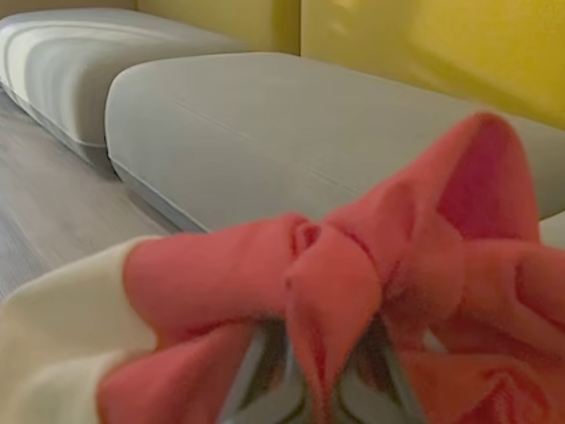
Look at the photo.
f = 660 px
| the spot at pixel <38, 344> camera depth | 5 in |
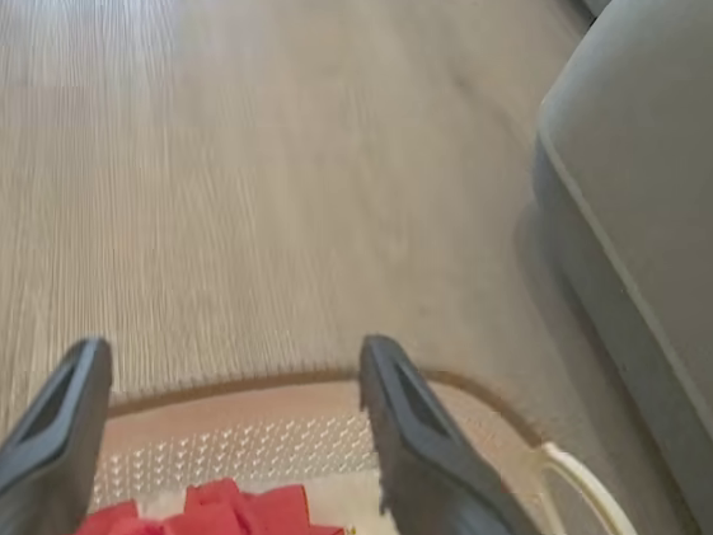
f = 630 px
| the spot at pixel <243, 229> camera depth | 22 in |
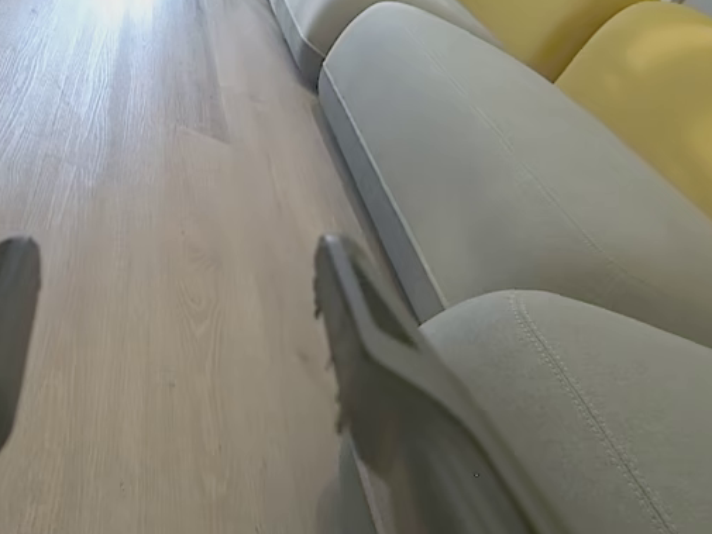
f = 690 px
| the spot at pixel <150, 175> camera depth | 43 in |
